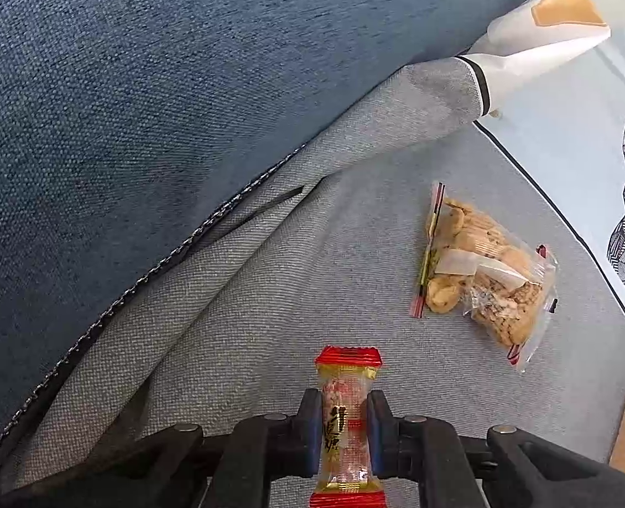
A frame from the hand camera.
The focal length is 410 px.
For the spot at x=263, y=154 and the spot at x=457, y=390, whose distance to the camera is larger?
The spot at x=457, y=390.

Depth reading at the spot at x=327, y=323?
207 millimeters.

I need the actual distance from the spot at x=263, y=154 to the spot at x=538, y=414, not the on-screen one.
234 millimeters.

Taking 100 millimeters as the threshold, is the spot at x=538, y=414 beyond it from the camera?
Yes.

Measure the spot at x=532, y=143 to the spot at x=459, y=394, straight line.
268 millimeters.

Can you tell how far the spot at x=532, y=143 is from the camera?
351 millimeters.

Between the spot at x=327, y=323 and the spot at x=457, y=390, what's the distance?
87 millimeters.

Distance of the spot at x=459, y=394 from the lens?
215 millimeters.

